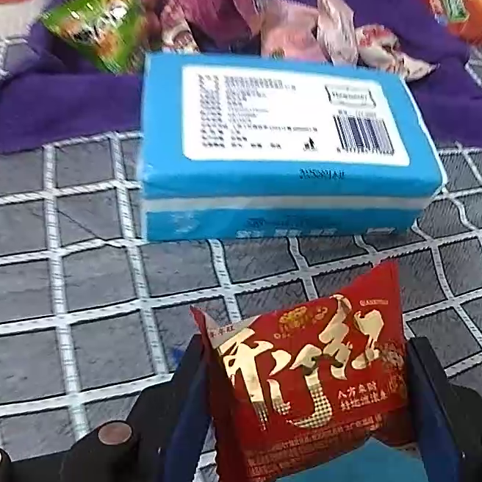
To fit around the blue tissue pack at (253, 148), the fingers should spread 9.8 cm.
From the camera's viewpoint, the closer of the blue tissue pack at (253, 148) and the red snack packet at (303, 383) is the red snack packet.
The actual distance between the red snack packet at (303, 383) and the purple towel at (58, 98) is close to 22.1 cm.
